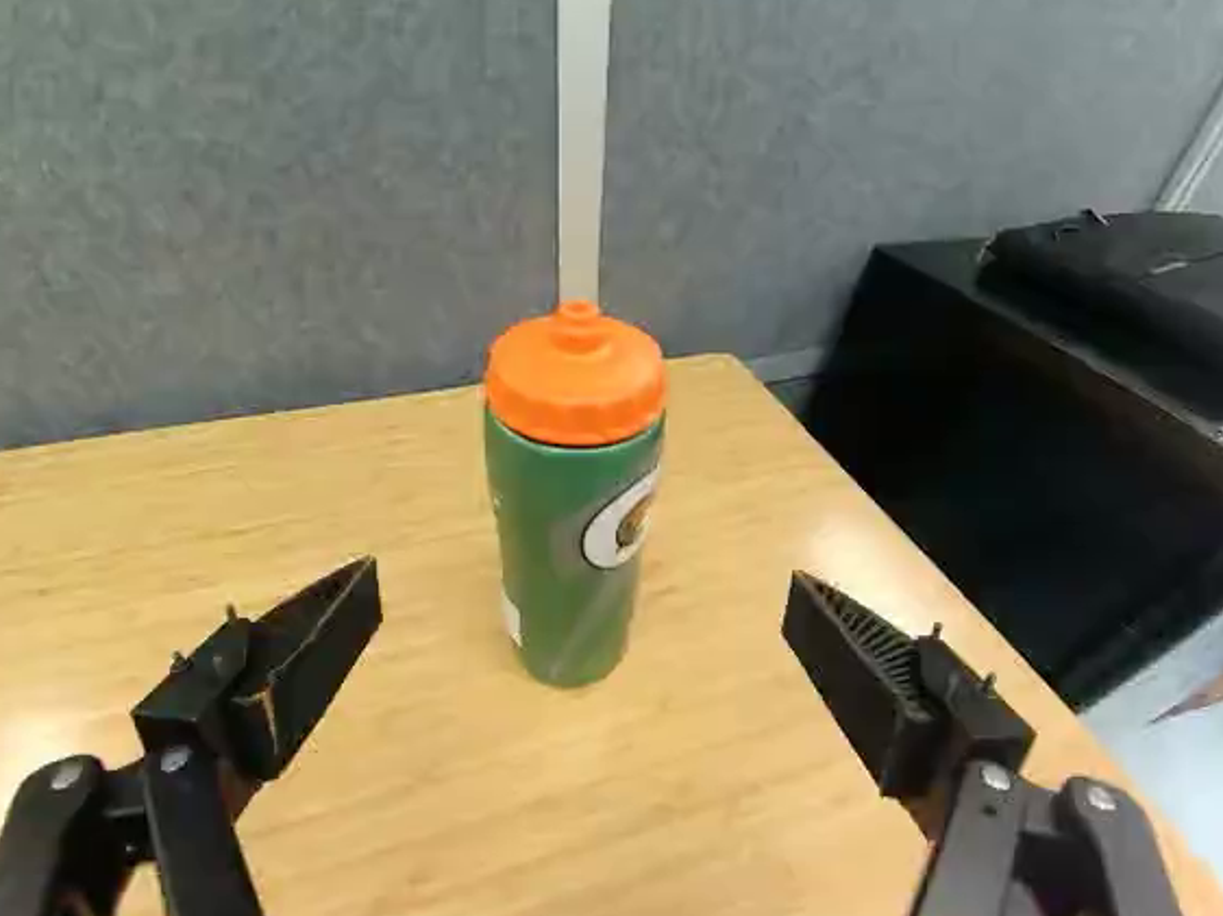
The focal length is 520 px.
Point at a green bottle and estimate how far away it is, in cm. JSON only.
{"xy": [573, 379], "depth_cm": 18.2}
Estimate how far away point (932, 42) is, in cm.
46.7
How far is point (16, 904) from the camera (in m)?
0.077
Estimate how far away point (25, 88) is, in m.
0.327
